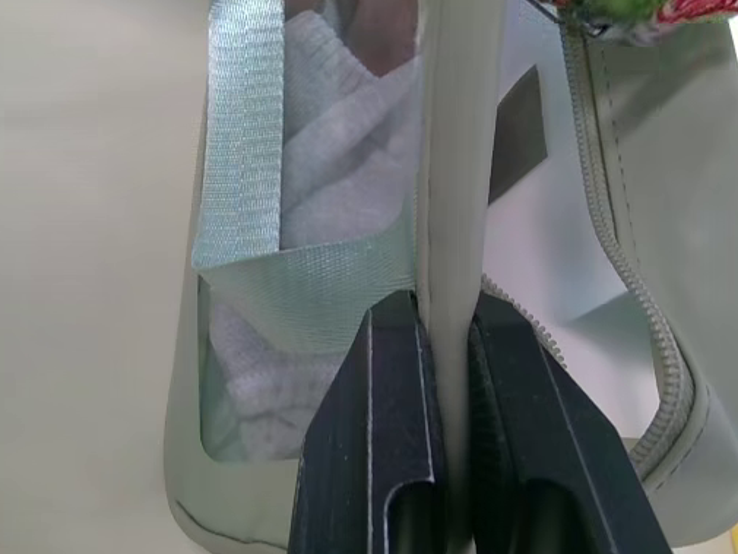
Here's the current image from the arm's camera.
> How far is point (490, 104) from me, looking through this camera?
3.2 inches.
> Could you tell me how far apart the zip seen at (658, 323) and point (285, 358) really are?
3.3 inches.
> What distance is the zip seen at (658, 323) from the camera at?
4.5 inches.
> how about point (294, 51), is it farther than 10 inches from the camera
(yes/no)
No.
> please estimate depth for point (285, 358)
5.6 inches.
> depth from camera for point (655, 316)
4.6 inches.
